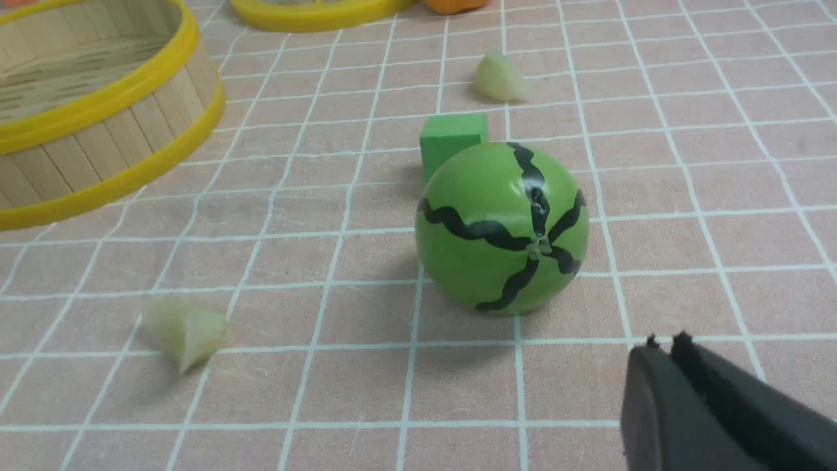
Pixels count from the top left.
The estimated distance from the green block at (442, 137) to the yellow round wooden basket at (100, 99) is 21.3 cm.
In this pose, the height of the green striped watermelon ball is 7.8 cm.
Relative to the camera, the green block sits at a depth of 32.9 cm.
